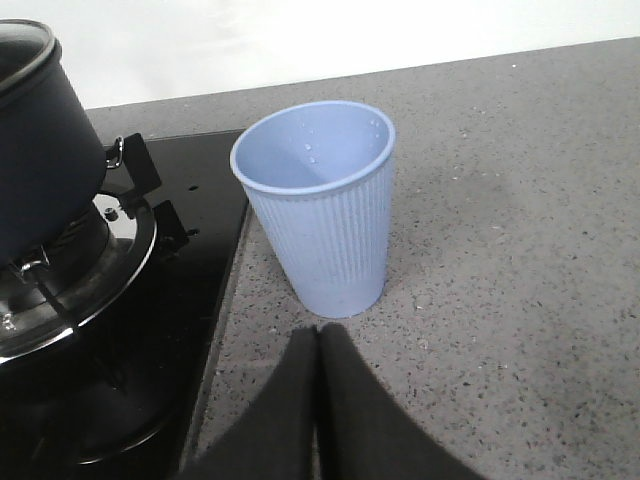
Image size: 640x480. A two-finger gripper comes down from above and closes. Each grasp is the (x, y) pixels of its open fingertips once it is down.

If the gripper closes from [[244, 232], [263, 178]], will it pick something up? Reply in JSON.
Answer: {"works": false, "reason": "finger_hits_object"}

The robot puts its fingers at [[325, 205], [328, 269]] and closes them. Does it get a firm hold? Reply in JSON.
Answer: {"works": true}

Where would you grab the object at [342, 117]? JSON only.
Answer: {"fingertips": [[238, 195], [404, 179]]}

